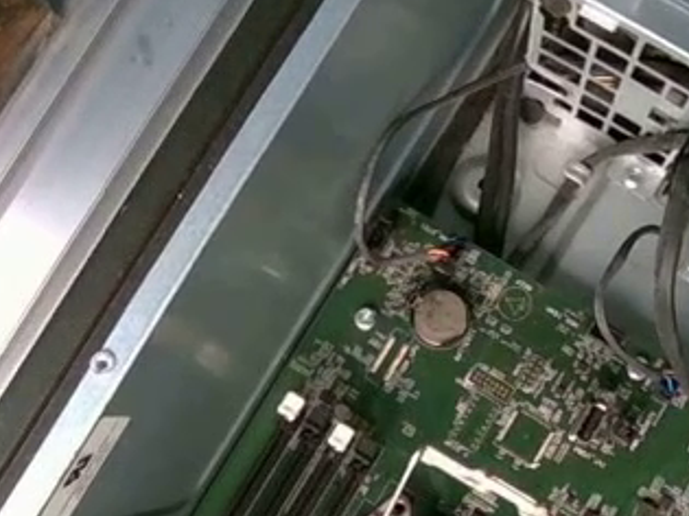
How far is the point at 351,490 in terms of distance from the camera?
0.998ft

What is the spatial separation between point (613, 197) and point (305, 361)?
0.436 ft

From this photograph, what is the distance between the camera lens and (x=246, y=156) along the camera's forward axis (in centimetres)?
17.9

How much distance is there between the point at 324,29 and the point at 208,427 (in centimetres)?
15.1

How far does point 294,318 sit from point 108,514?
0.317ft

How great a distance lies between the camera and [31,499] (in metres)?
0.172

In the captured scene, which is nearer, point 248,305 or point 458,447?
point 248,305

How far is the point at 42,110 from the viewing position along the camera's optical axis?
0.374m

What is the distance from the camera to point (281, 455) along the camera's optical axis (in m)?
0.312

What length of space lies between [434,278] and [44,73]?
18.3 cm

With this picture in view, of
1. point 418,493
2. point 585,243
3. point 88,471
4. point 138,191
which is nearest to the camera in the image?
point 138,191

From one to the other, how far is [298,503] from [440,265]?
3.95 inches

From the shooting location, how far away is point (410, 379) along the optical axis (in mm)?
313

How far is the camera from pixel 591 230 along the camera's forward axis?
1.072 ft

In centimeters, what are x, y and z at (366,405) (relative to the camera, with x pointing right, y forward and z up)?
(0.8, 31.4, -5.4)

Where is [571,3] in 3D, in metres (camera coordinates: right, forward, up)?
(0.066, 0.254, 0.074)

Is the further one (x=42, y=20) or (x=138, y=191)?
(x=42, y=20)

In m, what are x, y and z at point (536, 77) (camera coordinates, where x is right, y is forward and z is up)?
(0.070, 0.315, 0.065)

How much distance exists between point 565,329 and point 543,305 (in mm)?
12

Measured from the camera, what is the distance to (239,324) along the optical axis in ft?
0.848

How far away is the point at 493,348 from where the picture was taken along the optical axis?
310 millimetres

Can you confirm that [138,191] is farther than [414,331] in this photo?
No

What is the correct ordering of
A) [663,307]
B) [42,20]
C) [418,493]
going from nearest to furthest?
[663,307]
[418,493]
[42,20]
